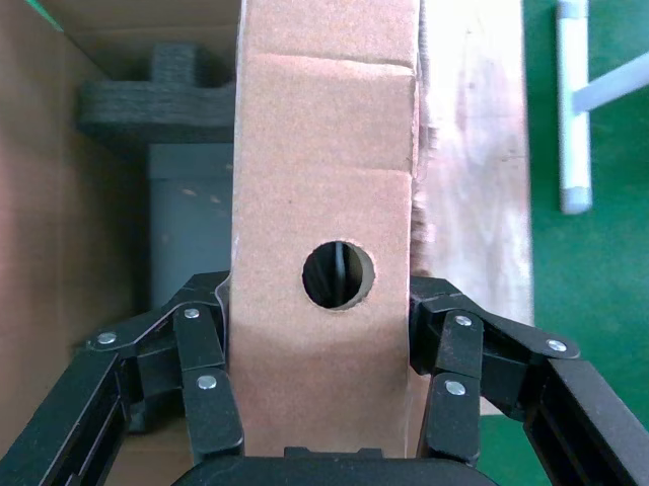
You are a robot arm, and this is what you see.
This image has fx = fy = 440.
Prompt: Does the spot at [115, 310] fall at a range of less than 0.64 m from the camera? Answer yes or no.
Response: Yes.

Prompt: Straight-line distance, the spot at [70, 29] to the spot at [528, 61]? Roughly is fine. Tell me briefly.
Response: 1.08 m or so.

Prompt: Please tell me the depth of the spot at [34, 388] as seen from the camera. Roughly is fine. Answer in a sentence.
Response: The spot at [34, 388] sits about 0.35 m away.

Prompt: Checking: how far is the spot at [521, 282] from the spot at [115, 310]? Roughly is fine. Answer in a sentence.
Response: It comes to 0.91 m.

